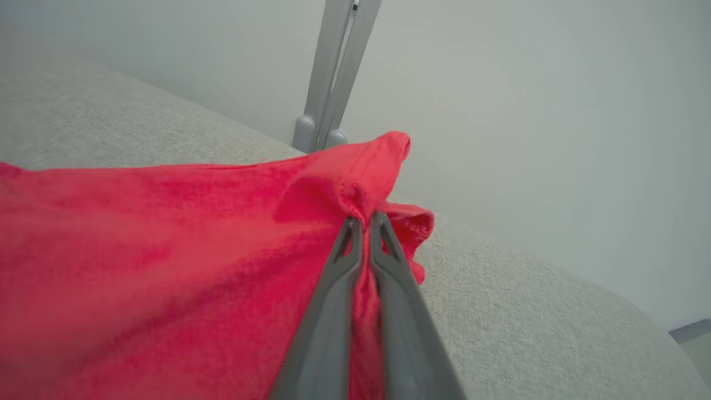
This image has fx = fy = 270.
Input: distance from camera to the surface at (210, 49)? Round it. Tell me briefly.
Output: The camera sees the surface at (210, 49) at a depth of 49 cm.
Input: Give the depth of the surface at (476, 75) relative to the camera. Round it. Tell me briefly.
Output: Relative to the camera, the surface at (476, 75) sits at a depth of 42 cm.
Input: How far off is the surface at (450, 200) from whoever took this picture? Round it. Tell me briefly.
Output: The surface at (450, 200) is at a depth of 57 cm.
